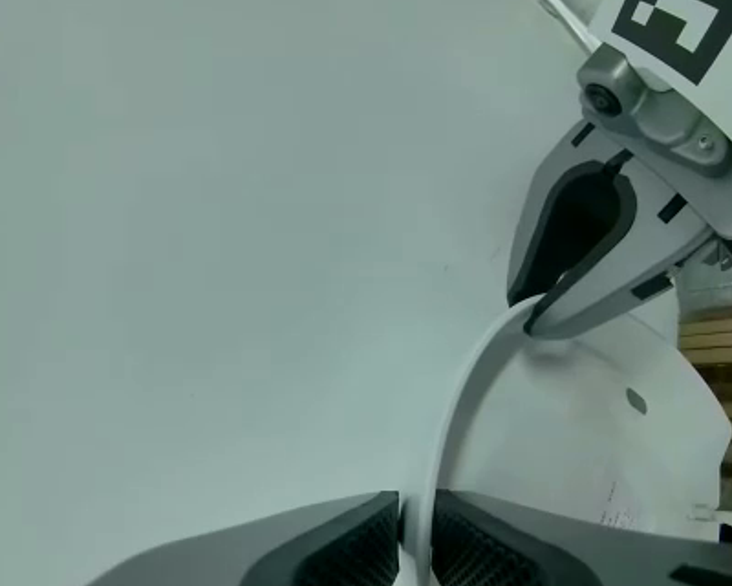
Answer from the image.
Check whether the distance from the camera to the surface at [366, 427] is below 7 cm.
No
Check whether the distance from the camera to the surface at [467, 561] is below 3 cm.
No
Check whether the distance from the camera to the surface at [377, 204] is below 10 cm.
No
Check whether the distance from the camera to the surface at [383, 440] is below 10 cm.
No
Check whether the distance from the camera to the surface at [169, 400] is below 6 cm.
No
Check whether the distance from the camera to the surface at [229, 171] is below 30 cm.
Yes
